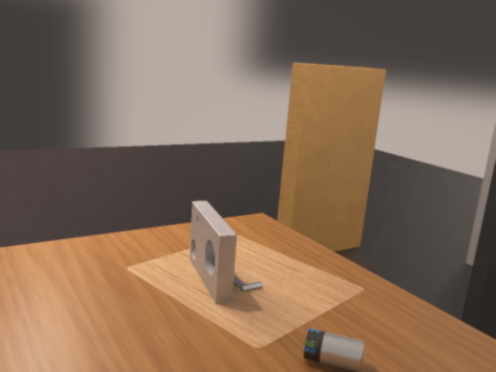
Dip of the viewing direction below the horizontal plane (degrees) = 15
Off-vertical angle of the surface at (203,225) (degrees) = 2
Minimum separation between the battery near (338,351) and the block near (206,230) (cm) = 13.1
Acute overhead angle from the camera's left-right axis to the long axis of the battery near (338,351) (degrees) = 18
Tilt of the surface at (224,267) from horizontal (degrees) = 90
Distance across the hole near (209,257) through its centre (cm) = 4.8
